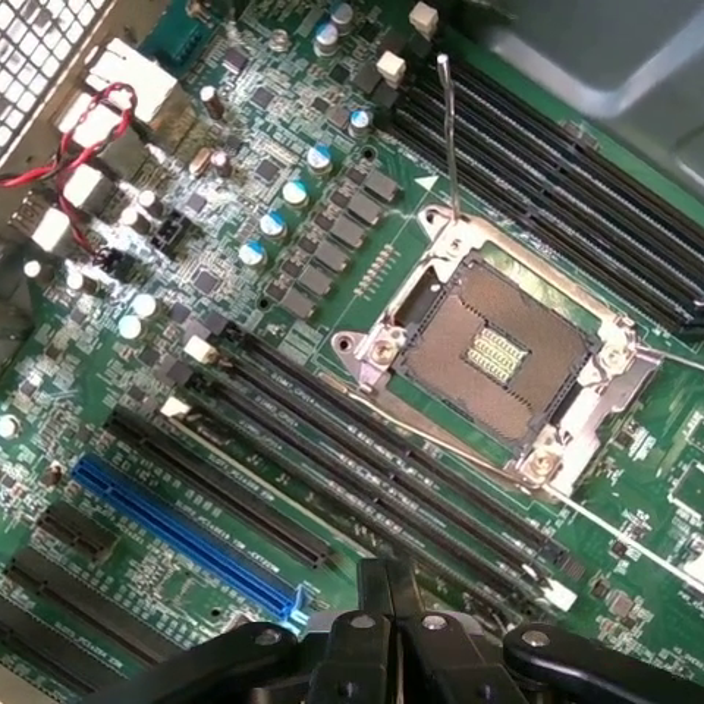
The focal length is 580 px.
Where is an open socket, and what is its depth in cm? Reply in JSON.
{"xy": [499, 343], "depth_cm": 21.4}
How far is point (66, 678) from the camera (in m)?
0.200
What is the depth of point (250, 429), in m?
0.211
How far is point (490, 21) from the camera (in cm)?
20.6
